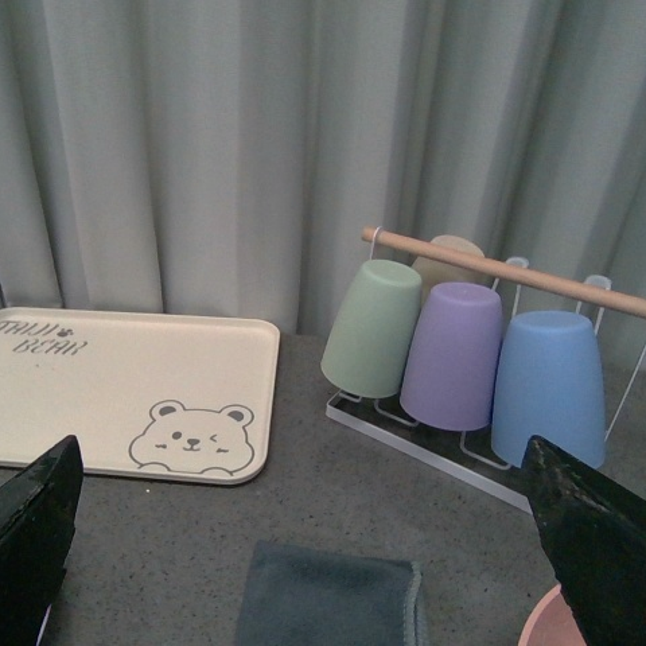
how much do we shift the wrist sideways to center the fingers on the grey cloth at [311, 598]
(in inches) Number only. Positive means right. 1.3
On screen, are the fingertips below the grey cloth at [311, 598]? nope
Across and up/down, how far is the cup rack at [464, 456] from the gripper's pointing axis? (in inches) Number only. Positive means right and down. [7.3, 10.6]
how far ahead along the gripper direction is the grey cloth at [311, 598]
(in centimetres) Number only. 14.5
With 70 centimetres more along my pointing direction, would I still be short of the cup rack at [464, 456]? nope
